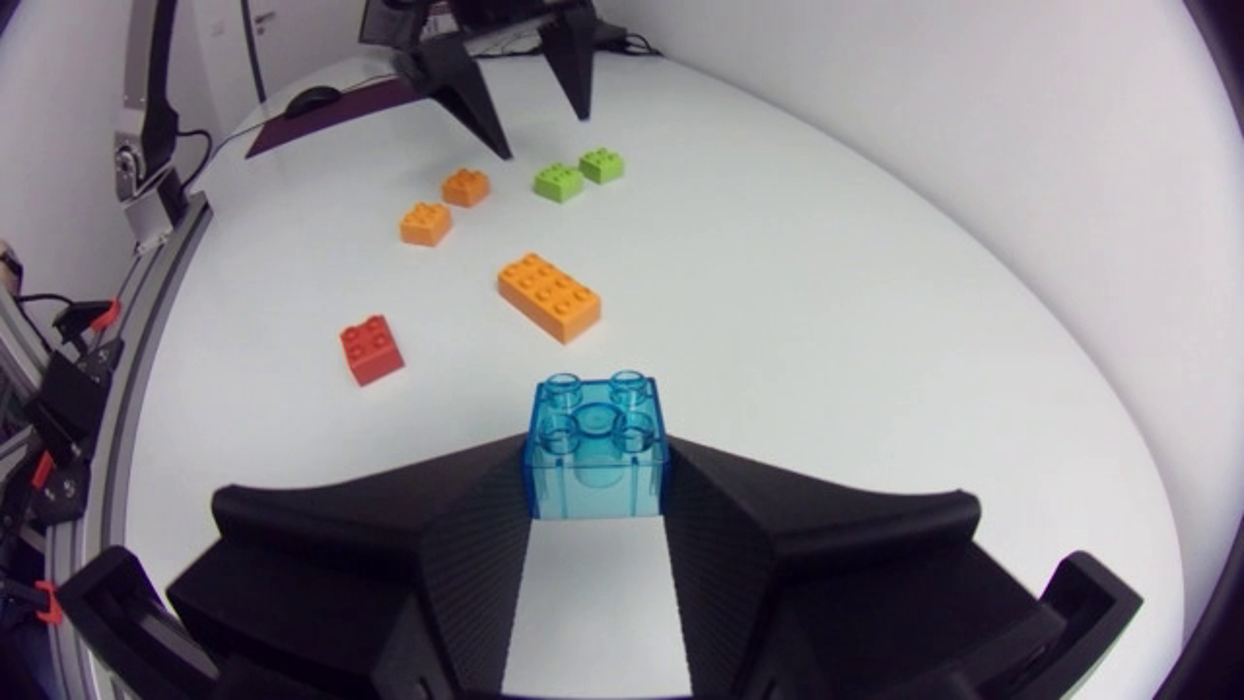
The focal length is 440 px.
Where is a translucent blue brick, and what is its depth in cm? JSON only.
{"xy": [597, 446], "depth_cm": 9.4}
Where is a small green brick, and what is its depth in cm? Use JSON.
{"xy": [558, 181], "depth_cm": 36.6}
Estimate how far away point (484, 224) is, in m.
0.352
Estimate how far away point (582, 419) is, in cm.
10.2
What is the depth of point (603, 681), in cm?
13.8
